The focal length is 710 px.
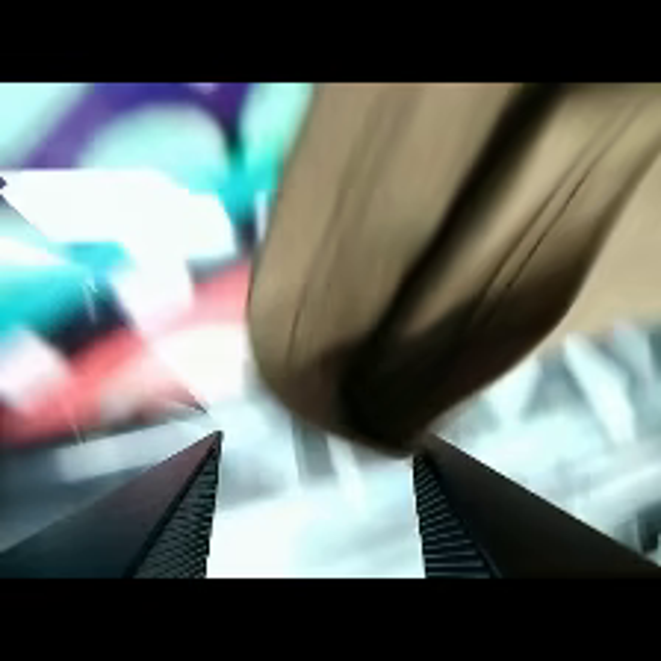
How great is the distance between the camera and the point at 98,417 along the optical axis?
154 mm
